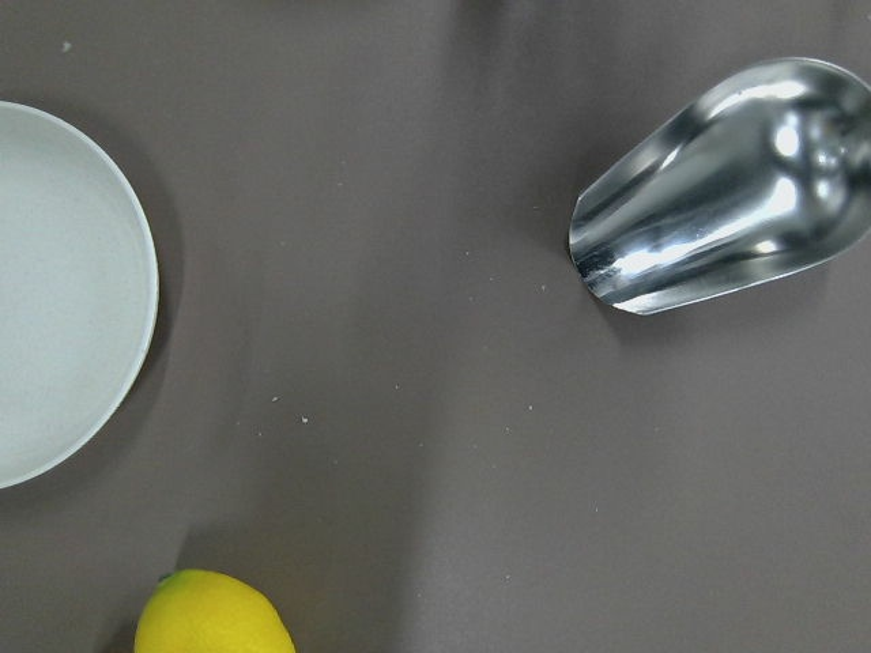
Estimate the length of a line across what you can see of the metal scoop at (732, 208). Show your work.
Real size: about 9.5 cm
Opposite edges: (697, 99), (757, 285)
Size in pixels = sqrt((757 - 697)^2 + (285 - 99)^2) = 195 px
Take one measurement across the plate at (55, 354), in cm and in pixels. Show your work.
Real size: about 16.1 cm
Opposite edges: (79, 131), (79, 448)
Size in pixels = 448 - 131 = 317 px
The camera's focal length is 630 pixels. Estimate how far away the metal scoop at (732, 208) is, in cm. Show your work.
Depth = focal length * real size / size in pixels = 630 * 9.5 / 195 = 30.7 cm
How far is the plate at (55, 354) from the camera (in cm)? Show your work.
Depth = focal length * real size / size in pixels = 630 * 16.1 / 317 = 32.0 cm
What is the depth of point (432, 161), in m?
0.34
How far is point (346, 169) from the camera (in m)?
0.34
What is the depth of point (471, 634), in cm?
32.3
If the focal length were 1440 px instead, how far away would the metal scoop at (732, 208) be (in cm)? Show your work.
Depth = focal length * real size / size in pixels = 1440 * 9.5 / 195 = 70.2 cm
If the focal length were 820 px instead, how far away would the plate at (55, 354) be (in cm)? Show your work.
Depth = focal length * real size / size in pixels = 820 * 16.1 / 317 = 41.6 cm
